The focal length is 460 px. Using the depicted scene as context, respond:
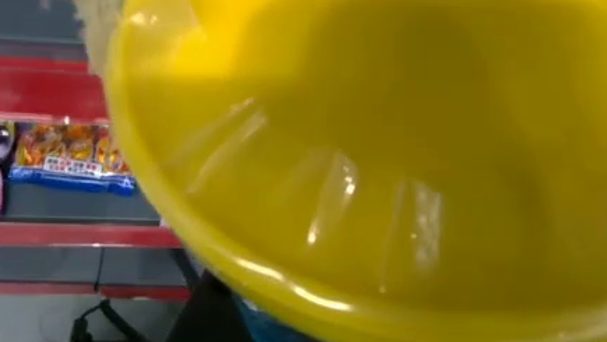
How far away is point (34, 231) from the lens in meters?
0.656

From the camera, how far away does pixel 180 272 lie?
102.5 centimetres

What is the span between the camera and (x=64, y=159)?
640 millimetres

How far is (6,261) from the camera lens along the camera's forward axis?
1.012 metres

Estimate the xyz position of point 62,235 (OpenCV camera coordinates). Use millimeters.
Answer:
(-340, 91, 667)

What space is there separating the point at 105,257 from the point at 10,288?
7.93 inches

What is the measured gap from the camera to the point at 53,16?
262mm

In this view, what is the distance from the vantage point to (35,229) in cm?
65.3

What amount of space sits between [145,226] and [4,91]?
40.8cm

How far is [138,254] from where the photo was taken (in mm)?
1028

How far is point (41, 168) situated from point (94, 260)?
1.457ft

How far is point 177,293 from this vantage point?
1.024 m

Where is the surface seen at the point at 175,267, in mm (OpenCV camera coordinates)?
(-282, 214, 1026)

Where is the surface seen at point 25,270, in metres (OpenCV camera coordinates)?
(-0.590, 0.212, 1.010)

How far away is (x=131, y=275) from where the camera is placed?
1016 mm
